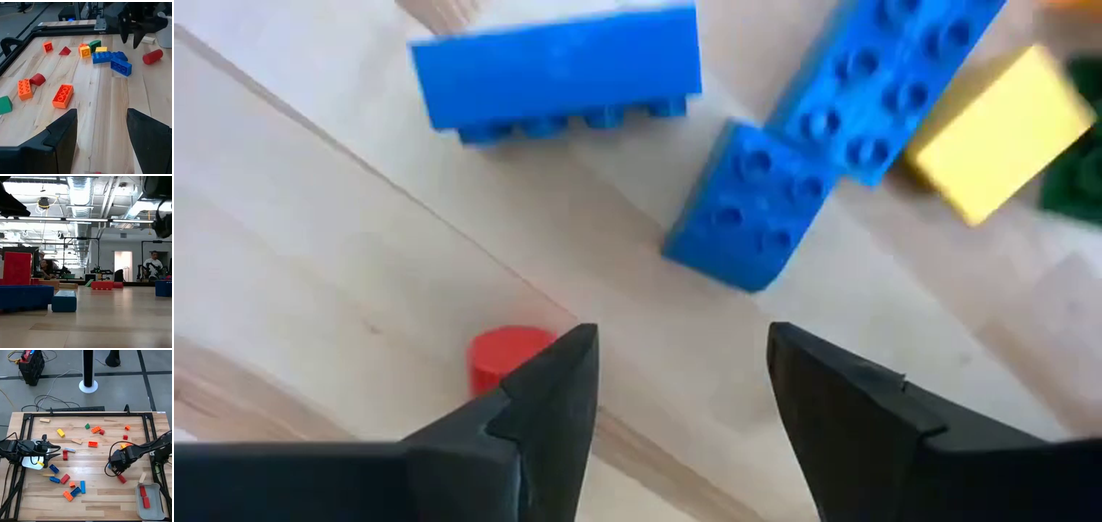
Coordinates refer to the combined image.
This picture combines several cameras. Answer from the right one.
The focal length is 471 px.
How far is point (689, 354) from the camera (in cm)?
17.4
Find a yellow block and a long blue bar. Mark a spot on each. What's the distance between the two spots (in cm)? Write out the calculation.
Yellow block: pixel (994, 131), depth ≈ 12.6 cm
Long blue bar: pixel (554, 73), depth ≈ 10.9 cm
Offset across the image ≈ 11.6 cm
Depth offset = 12.6 - 10.9 = 1.7 cm
Distance = √(offset across the image² + depth offset²) = √(11.6² + 1.7²) = 11.7 cm
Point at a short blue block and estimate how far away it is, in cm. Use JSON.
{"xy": [746, 218], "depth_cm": 13.4}
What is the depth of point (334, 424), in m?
0.184
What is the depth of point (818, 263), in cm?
16.1
